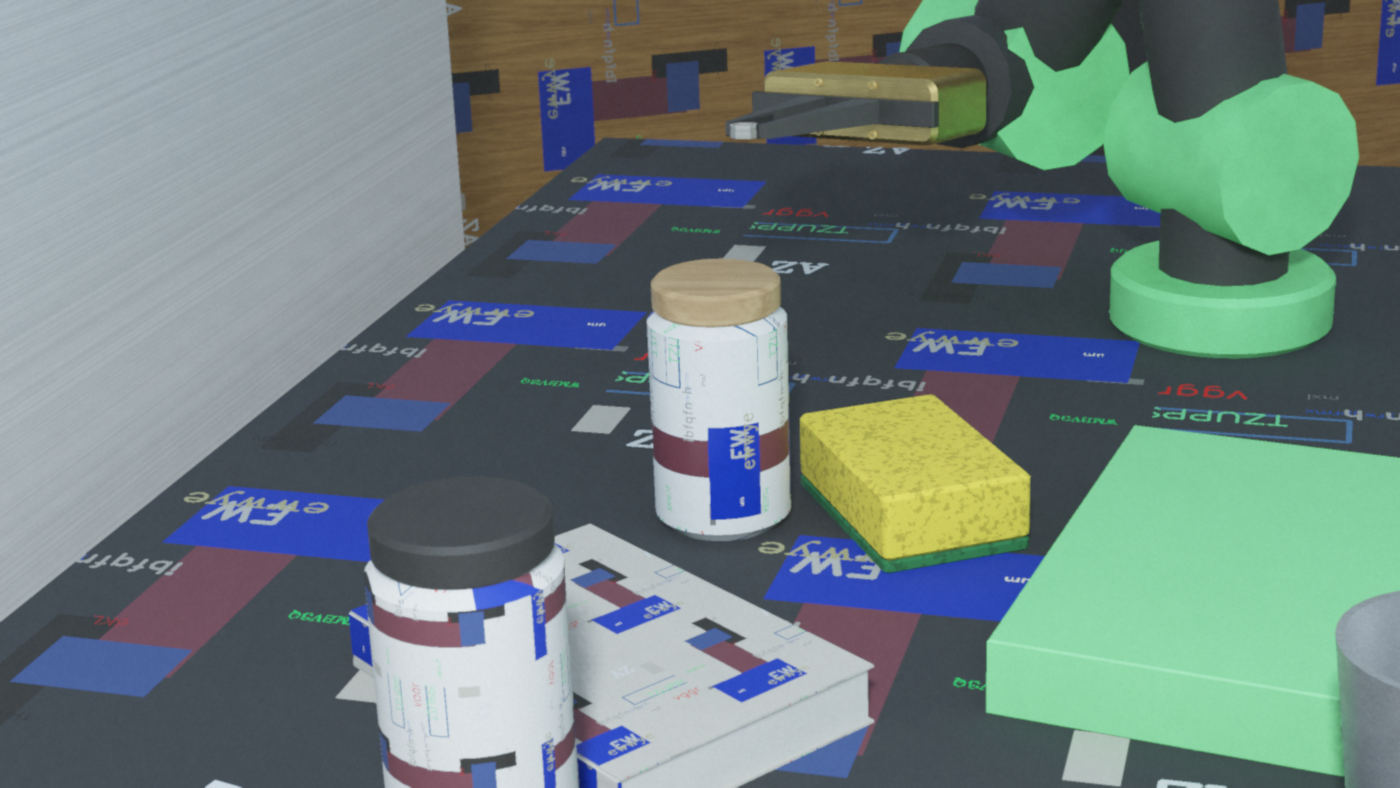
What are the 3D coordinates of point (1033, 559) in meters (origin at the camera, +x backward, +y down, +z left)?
(-1.007, 0.075, -0.152)

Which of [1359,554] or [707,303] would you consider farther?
[707,303]

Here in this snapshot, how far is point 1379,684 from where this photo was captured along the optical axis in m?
0.69

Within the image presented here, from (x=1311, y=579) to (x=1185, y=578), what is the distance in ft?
0.17

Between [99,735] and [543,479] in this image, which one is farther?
[543,479]

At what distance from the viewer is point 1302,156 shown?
121.5 cm

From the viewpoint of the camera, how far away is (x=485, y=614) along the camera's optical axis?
2.269 feet

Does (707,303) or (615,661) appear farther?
(707,303)

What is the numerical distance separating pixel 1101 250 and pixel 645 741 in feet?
2.35

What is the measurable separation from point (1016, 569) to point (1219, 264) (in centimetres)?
32.7

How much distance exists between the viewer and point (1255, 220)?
1215 mm

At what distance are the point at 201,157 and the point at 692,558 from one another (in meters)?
0.54

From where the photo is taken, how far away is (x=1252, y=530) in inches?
37.42

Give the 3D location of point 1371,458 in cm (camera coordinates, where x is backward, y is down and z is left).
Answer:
(-101.9, 3.0, -31.0)

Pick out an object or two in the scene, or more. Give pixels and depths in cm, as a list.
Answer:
- sponge [914, 483]: 99.9 cm
- jar [470, 637]: 69.3 cm

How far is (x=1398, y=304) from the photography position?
1.32m

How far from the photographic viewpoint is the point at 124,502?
133.8 cm

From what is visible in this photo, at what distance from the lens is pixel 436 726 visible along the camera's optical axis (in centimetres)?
70.6
